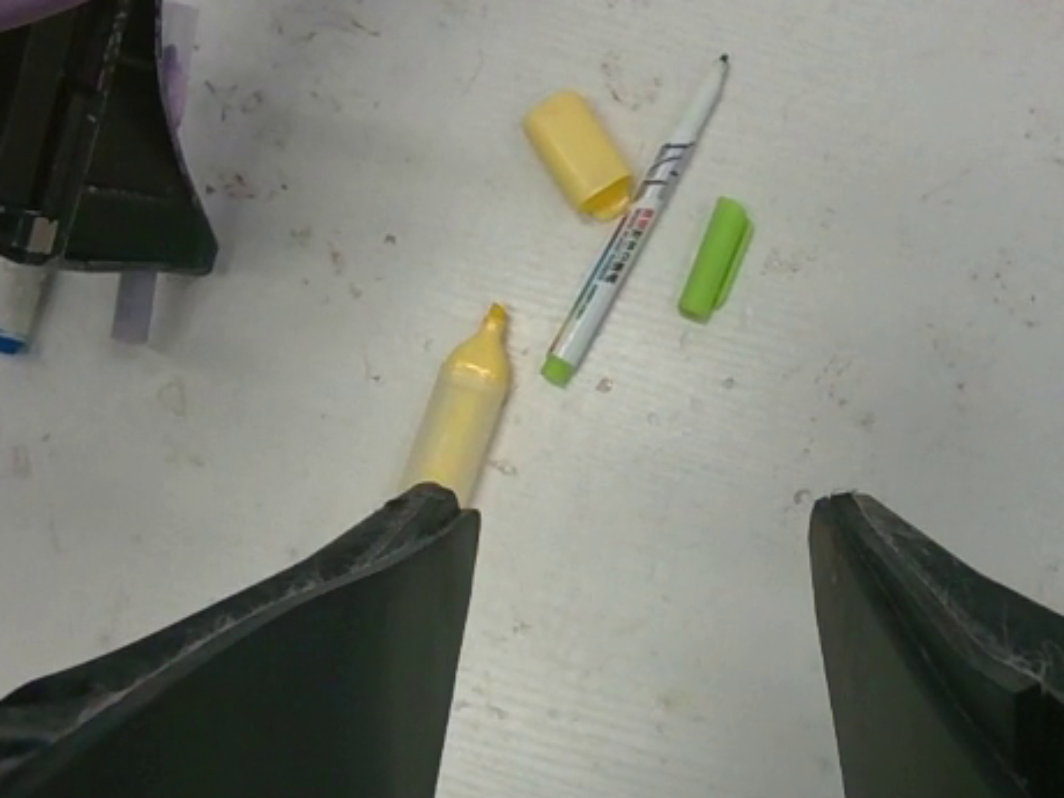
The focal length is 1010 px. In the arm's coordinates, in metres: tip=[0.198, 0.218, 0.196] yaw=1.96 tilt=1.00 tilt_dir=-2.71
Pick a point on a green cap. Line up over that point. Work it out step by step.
Green cap: pixel (715, 255)
Where the gripper would land: (676, 506)
Error right in the picture ≈ 0.014 m
Error up in the picture ≈ 0.086 m
Picture right, in the arm's axes = (cos(yaw), sin(yaw)) = (cos(1.96), sin(1.96)) = (-0.379, 0.925)
Picture up, in the arm's axes = (-sin(yaw), cos(yaw)) = (-0.925, -0.379)
Move = error right × picture right + error up × picture up = 0.014 × (-0.379, 0.925) + 0.086 × (-0.925, -0.379) = (-0.085, -0.020) m
New position = tip + move = (0.198, 0.218) + (-0.085, -0.020) = (0.113, 0.198) m
Distance to move = √((-0.085)² + (-0.020)²) = 0.087 m
Lined up to begin with (within 0.02 m)? 0.087 ≥ 0.02, so no
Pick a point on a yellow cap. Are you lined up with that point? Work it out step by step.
Yellow cap: pixel (577, 149)
Where the gripper would land: (676, 506)
Error right in the picture ≈ -0.035 m
Error up in the picture ≈ 0.121 m
Picture right, in the arm's axes = (cos(yaw), sin(yaw)) = (cos(1.96), sin(1.96)) = (-0.379, 0.925)
Picture up, in the arm's axes = (-sin(yaw), cos(yaw)) = (-0.925, -0.379)
Move = error right × picture right + error up × picture up = -0.035 × (-0.379, 0.925) + 0.121 × (-0.925, -0.379) = (-0.099, -0.078) m
New position = tip + move = (0.198, 0.218) + (-0.099, -0.078) = (0.099, 0.140) m
Distance to move = √((-0.099)² + (-0.078)²) = 0.126 m
Lined up (within 0.02 m)? 0.126 ≥ 0.02, so no
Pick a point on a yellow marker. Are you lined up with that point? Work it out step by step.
Yellow marker: pixel (456, 415)
Where the gripper would land: (676, 506)
Error right in the picture ≈ -0.074 m
Error up in the picture ≈ 0.030 m
Picture right, in the arm's axes = (cos(yaw), sin(yaw)) = (cos(1.96), sin(1.96)) = (-0.379, 0.925)
Picture up, in the arm's axes = (-sin(yaw), cos(yaw)) = (-0.925, -0.379)
Move = error right × picture right + error up × picture up = -0.074 × (-0.379, 0.925) + 0.030 × (-0.925, -0.379) = (0.000, -0.080) m
New position = tip + move = (0.198, 0.218) + (0.000, -0.080) = (0.198, 0.138) m
Distance to move = √(0.000² + (-0.080)²) = 0.080 m
Lined up (within 0.02 m)? 0.080 ≥ 0.02, so no
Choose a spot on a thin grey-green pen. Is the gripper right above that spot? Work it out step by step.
Thin grey-green pen: pixel (637, 230)
Where the gripper would land: (676, 506)
Error right in the picture ≈ -0.014 m
Error up in the picture ≈ 0.095 m
Picture right, in the arm's axes = (cos(yaw), sin(yaw)) = (cos(1.96), sin(1.96)) = (-0.379, 0.925)
Picture up, in the arm's axes = (-sin(yaw), cos(yaw)) = (-0.925, -0.379)
Move = error right × picture right + error up × picture up = -0.014 × (-0.379, 0.925) + 0.095 × (-0.925, -0.379) = (-0.083, -0.049) m
New position = tip + move = (0.198, 0.218) + (-0.083, -0.049) = (0.115, 0.169) m
Distance to move = √((-0.083)² + (-0.049)²) = 0.096 m
Lined up (within 0.02 m)? 0.096 ≥ 0.02, so no
